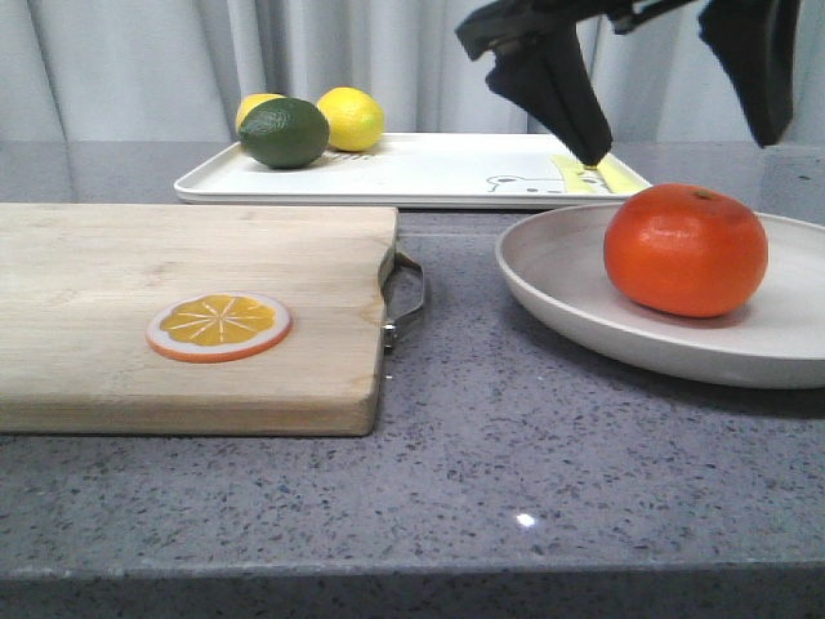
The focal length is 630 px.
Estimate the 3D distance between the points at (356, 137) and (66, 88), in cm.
37.4
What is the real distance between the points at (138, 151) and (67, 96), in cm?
9.9
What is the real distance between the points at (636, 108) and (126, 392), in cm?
73.4
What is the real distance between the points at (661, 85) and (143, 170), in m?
0.652
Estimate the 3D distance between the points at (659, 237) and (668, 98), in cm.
61.2
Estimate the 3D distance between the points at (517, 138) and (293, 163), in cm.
26.2
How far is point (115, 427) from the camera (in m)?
0.223
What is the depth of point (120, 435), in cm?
22.3
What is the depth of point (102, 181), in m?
0.796
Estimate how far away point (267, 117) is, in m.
0.566
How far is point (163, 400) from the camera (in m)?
0.220
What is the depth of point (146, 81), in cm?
72.6
